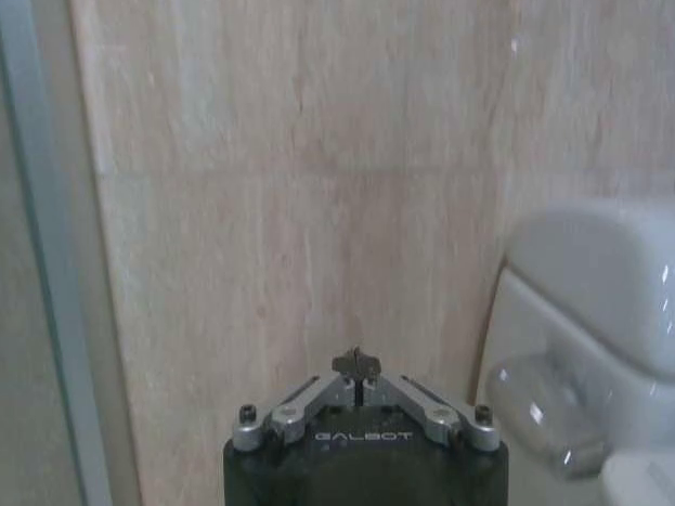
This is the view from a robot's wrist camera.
- How far from the camera would you say the tank at (597, 303) is? Roughly is fine.
- about 22 cm
- Now find how far pixel (663, 72) is from the tank at (597, 303). Roughly is fine.
- about 25 cm
- Which lies at the greater depth: pixel (295, 341) or pixel (647, 488)?
- pixel (295, 341)
